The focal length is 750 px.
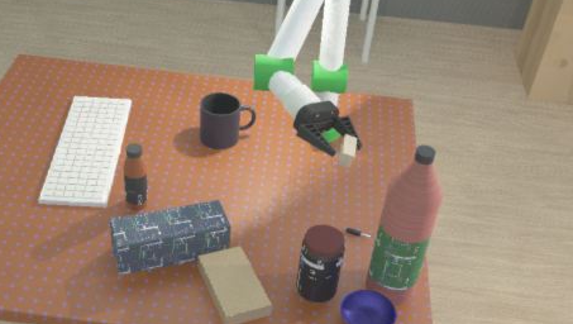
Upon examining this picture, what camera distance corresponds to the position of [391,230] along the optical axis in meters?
1.228

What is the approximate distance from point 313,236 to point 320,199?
27.7 cm

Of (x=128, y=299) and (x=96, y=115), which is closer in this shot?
(x=128, y=299)

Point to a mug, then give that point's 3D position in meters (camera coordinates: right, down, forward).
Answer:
[221,125], at (-0.137, -0.076, 1.588)

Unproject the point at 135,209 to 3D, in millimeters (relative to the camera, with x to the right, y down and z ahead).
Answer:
(-294, 92, 1450)

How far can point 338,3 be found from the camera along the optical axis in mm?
1531

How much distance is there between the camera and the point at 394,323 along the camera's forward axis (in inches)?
49.71

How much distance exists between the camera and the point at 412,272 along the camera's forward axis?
4.199ft

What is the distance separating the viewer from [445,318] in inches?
85.09

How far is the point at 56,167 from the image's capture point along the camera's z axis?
4.936 feet

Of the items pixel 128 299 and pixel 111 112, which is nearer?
pixel 128 299

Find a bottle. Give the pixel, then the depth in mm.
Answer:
(405, 228), 1210 mm

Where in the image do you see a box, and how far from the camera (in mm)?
[234, 286], 1286 mm

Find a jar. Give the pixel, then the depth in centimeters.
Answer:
[320, 263], 124.4 centimeters

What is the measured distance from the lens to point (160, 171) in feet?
5.090

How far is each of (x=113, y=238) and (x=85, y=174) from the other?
232 mm

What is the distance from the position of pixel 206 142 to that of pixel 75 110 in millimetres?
309

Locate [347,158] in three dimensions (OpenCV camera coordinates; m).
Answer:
(0.101, -0.005, 1.261)

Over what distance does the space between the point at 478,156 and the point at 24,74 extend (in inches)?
66.10

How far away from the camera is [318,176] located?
5.203ft
